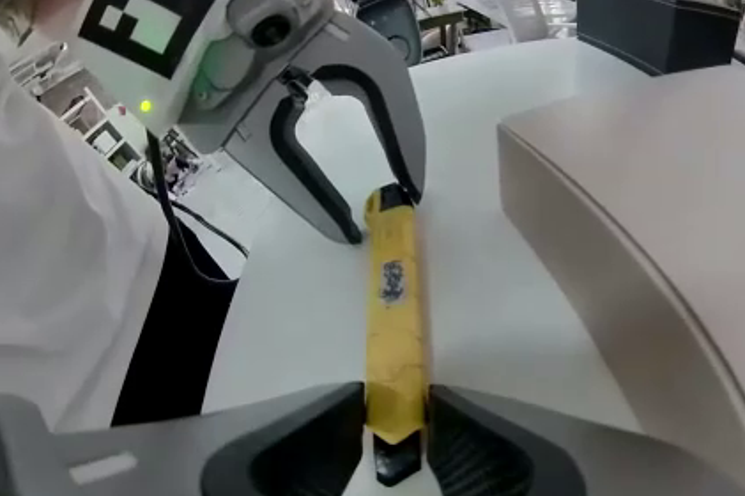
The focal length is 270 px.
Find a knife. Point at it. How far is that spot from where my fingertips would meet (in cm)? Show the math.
Where the fingertips would meet: pixel (385, 379), depth ~ 10.7 cm
Knife: pixel (395, 325), depth ~ 12.1 cm
Ahead = object depth - fingertip depth = 12.1 - 10.7 = 1.4 cm
Right of the fingertips ~ 0.4 cm
Down from the fingertips ~ -2.0 cm
Distance = sqrt(ahead**2 + right**2 + down**2) = sqrt(1.4**2 + 0.4**2 + (-2.0)**2) = 2.5 cm
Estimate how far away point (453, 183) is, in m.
0.192
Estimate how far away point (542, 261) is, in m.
0.134
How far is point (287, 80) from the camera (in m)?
0.121
